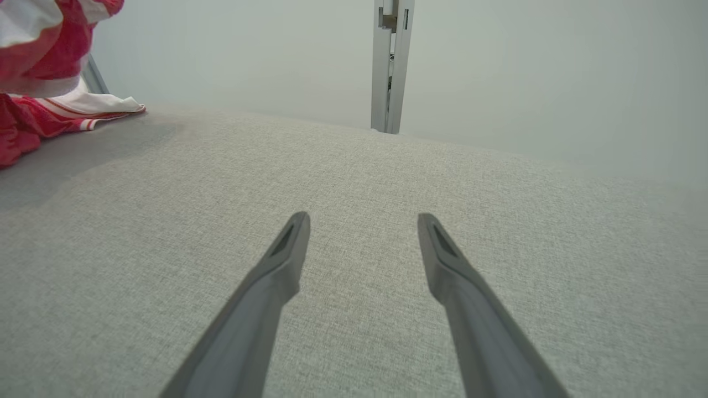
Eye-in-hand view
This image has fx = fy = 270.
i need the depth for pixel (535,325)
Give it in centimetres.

about 15.9 centimetres

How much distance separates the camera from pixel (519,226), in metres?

about 0.226 metres

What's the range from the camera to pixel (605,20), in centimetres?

about 45.2 centimetres

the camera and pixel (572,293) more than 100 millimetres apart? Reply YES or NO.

YES

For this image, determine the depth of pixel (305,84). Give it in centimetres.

about 69.5 centimetres

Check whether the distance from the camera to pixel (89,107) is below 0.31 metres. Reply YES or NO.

NO

